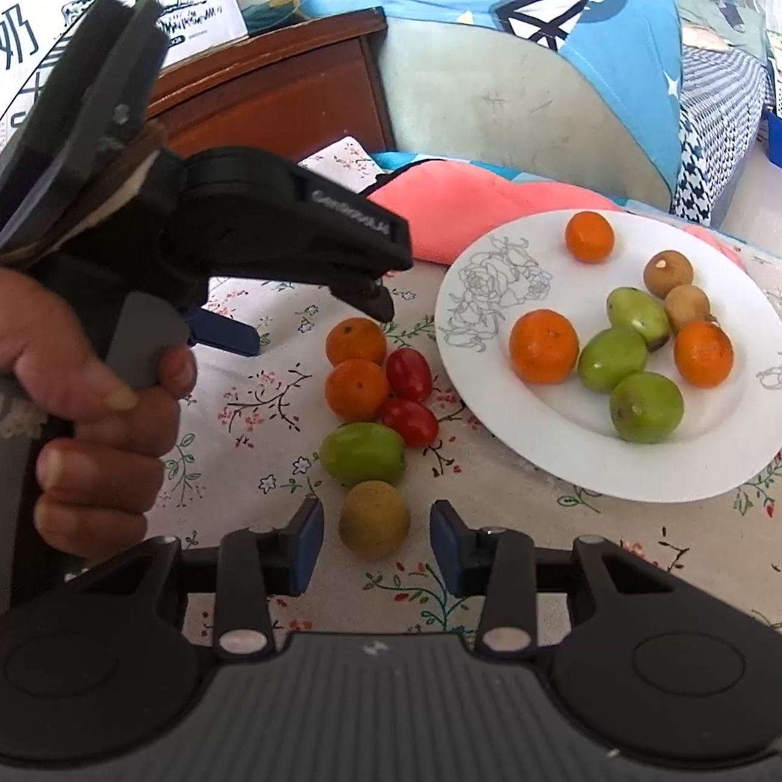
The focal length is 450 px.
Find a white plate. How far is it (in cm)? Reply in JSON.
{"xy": [741, 456], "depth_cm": 14.4}
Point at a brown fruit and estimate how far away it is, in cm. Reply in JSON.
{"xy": [375, 526], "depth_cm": 16.4}
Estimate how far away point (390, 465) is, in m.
0.182
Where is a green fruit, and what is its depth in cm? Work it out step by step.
Location: (363, 452)
Edge pixels: (319, 454), (405, 454)
Apparent size = 405 − 319 = 86 px
Real size ≈ 3.6 cm
Distance from the camera = focal length × real size / apparent size = 450 × 3.6 / 86 = 18.8 cm
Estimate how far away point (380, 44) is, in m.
0.377
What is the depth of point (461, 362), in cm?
20.5
